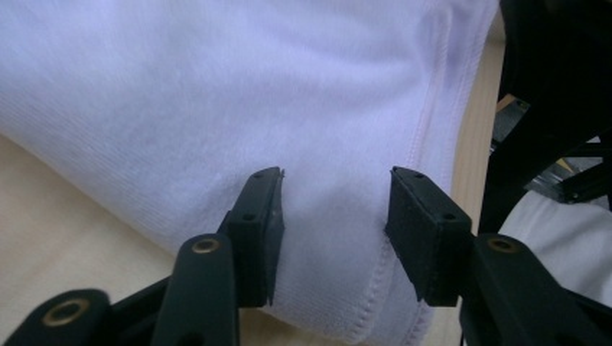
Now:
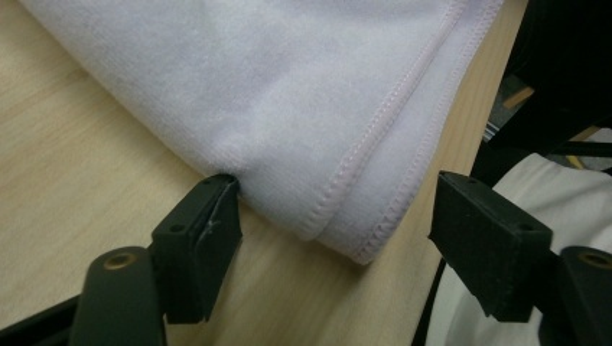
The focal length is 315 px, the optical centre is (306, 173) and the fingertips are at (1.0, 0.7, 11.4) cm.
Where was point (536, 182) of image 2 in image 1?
[537, 221]
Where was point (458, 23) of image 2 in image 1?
[442, 93]
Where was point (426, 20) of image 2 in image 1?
[414, 95]
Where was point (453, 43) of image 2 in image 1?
[442, 114]
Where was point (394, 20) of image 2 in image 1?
[387, 103]
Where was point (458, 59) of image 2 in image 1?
[448, 129]
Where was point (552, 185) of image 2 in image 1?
[552, 223]
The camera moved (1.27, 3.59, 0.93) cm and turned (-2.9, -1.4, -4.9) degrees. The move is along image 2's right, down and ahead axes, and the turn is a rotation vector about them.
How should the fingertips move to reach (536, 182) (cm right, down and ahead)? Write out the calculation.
Same point in image 1: (537, 221)
Lens distortion: small
Corrected for the turn = (537, 221) rotated by (2.9, 1.4, 4.9) degrees = (543, 226)
Shift in y = 226 − 182 = 44 px
Pixels from centre = 226 − 173 = 53 px
Depth = (focal length × move down − pixels from centre × move ahead) ÷ shift = (315 × 3.59 − 53 × 0.93) ÷ 44 = (1130.85 − 49.29) ÷ 44 = 1081.56 ÷ 44 = 24.6 cm
Right of the camera ≈ 18.2 cm
Down from the camera ≈ 0.7 cm
From the fingertips = (right, down, depth) − fingertips = (18.2, 0.7, 24.6) − (1.0, 0.7, 11.4) = (17.2, 0.0, 13.2) cm
Would the fingertips close on that exact spot? no
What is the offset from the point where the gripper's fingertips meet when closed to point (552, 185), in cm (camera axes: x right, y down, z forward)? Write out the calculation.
Same point in image 1: (552, 223)
Lens distortion: small
Corrected for the turn = (552, 223) rotated by (2.9, 1.4, 4.9) degrees = (558, 229)
Shift in y = 229 − 185 = 44 px
Pixels from centre = 229 − 173 = 56 px
Depth = (focal length × move down − pixels from centre × move ahead) ÷ shift = (315 × 3.59 − 56 × 0.93) ÷ 44 = (1130.85 − 52.08) ÷ 44 = 1078.77 ÷ 44 = 24.5 cm
Right of the camera ≈ 19.4 cm
Down from the camera ≈ 0.9 cm
From the fingertips = (right, down, depth) − fingertips = (19.4, 0.9, 24.5) − (1.0, 0.7, 11.4) = (18.4, 0.2, 13.1) cm
Would the fingertips close on that exact spot? no
